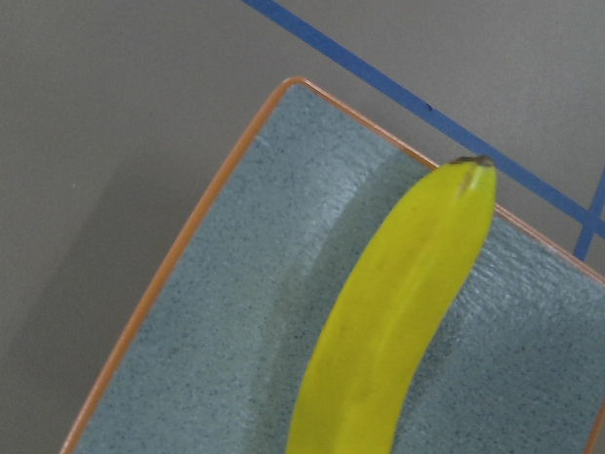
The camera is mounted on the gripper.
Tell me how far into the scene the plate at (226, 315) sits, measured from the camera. It's roughly 18 centimeters from the lens.
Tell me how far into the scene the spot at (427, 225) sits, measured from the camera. It's roughly 17 centimeters from the lens.
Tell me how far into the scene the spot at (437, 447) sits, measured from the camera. It's roughly 21 centimeters from the lens.
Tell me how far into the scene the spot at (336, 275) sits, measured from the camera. It's roughly 20 centimeters from the lens.
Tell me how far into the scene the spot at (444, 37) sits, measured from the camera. It's roughly 27 centimeters from the lens.
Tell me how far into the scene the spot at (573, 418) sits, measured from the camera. It's roughly 21 centimeters from the lens.
